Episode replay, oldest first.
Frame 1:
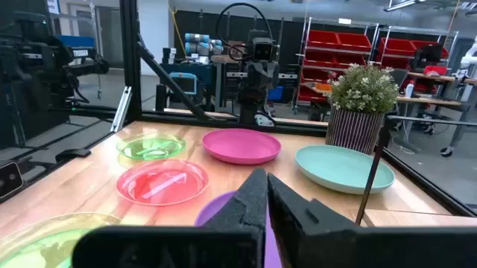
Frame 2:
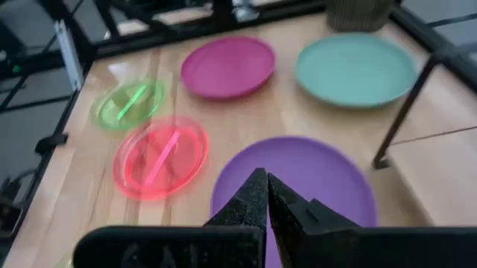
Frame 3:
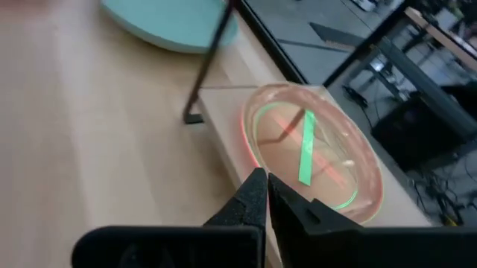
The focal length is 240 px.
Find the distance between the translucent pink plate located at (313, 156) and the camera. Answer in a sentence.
From the lens, the translucent pink plate located at (313, 156) is about 0.237 m away.
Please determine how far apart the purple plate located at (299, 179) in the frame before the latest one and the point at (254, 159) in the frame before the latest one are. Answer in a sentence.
Between the purple plate located at (299, 179) in the frame before the latest one and the point at (254, 159) in the frame before the latest one, the distance is 0.068 m.
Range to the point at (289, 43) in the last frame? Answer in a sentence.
The camera sees the point at (289, 43) in the last frame at a depth of 2.622 m.
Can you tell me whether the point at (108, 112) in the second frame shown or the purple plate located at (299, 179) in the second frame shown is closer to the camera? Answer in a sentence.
Of the two, the point at (108, 112) in the second frame shown and the purple plate located at (299, 179) in the second frame shown, the one nearest the camera is the purple plate located at (299, 179) in the second frame shown.
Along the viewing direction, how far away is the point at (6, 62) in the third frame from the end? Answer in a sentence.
Seen from the camera, the point at (6, 62) in the third frame from the end lies at a depth of 0.558 m.
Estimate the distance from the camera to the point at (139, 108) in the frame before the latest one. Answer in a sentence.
The estimated depth of the point at (139, 108) in the frame before the latest one from the camera is 0.475 m.
